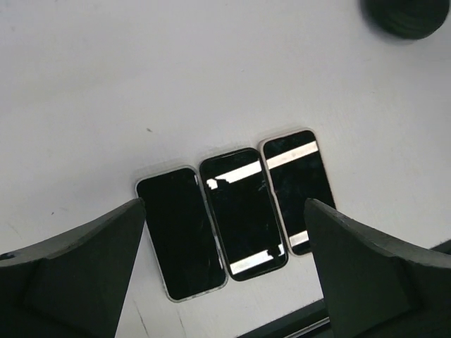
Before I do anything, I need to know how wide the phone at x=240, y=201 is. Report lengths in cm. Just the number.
7.5

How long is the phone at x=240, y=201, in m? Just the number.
0.149

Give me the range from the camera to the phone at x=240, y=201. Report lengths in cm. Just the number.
32.6

